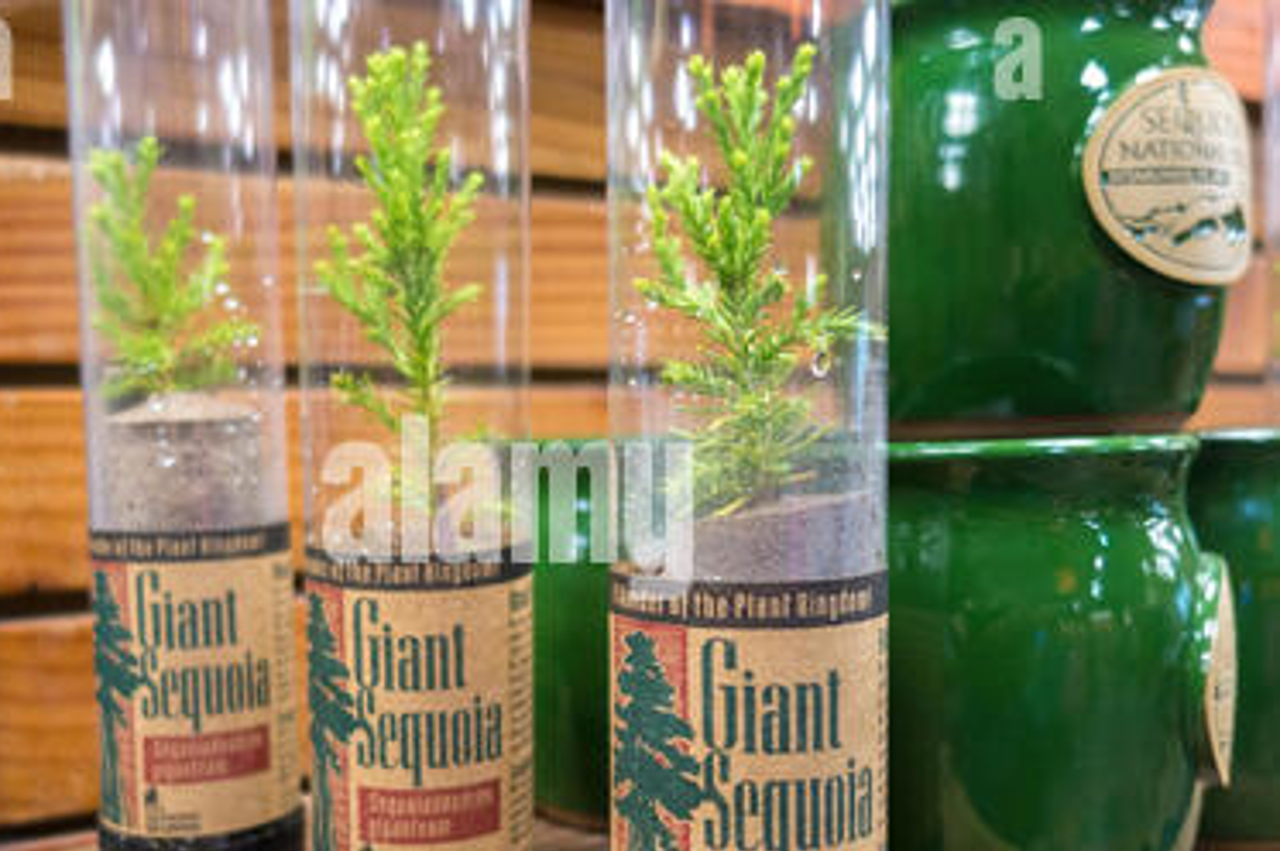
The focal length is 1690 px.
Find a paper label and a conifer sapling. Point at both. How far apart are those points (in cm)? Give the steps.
Paper label: pixel (749, 794), depth ~ 26.1 cm
Conifer sapling: pixel (742, 286), depth ~ 27.0 cm
Gap in the image plane ~ 8.0 cm
Depth gap = 27.0 - 26.1 = 0.9 cm
Distance = sqrt(gap in the image plane**2 + depth gap**2) = sqrt(8.0**2 + 0.9**2) = 8.1 cm
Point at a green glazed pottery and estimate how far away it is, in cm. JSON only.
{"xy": [1048, 691], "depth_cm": 29.6}
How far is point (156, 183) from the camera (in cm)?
36.0
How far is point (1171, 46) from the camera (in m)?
0.31
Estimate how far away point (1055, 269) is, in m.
0.31
